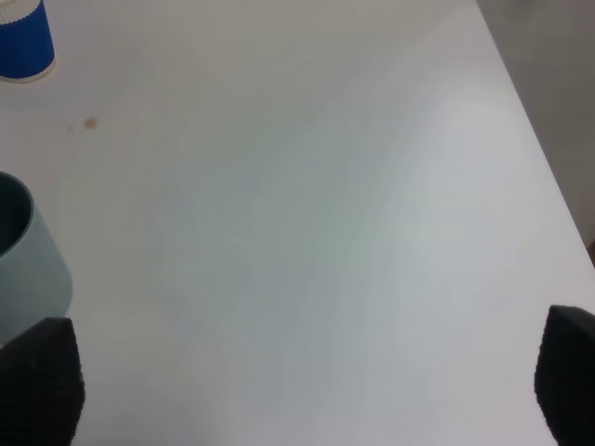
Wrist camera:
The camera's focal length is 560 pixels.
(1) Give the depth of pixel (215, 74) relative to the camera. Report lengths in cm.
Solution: About 54.0 cm.
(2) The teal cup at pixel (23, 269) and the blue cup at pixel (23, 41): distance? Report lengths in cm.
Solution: About 23.6 cm.
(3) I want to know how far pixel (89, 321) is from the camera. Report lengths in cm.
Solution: About 37.3 cm.
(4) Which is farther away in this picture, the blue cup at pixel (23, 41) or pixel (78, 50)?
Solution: Pixel (78, 50).
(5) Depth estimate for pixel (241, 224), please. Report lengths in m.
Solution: About 0.431 m.
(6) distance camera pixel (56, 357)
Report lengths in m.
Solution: About 0.108 m.
